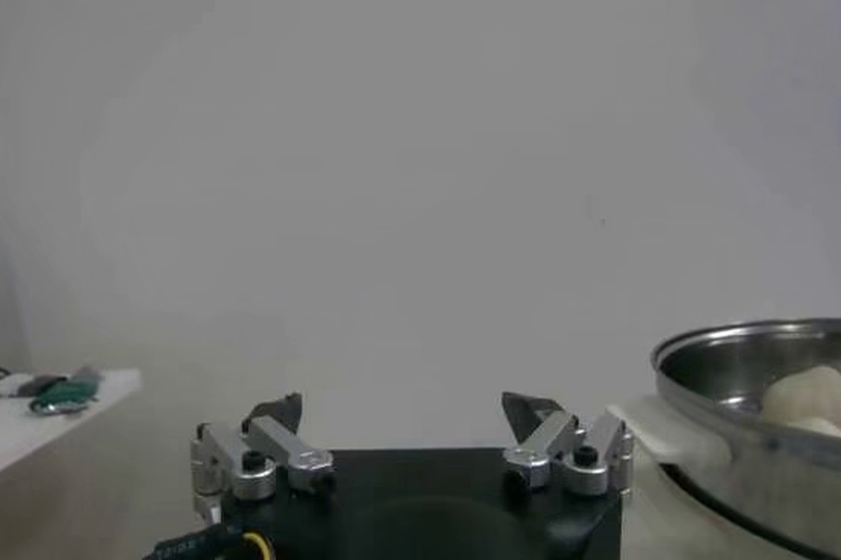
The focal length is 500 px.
Tell me the actual length of the smooth white plastic handle. Use centimetres. Roughly is fine.

8 centimeters.

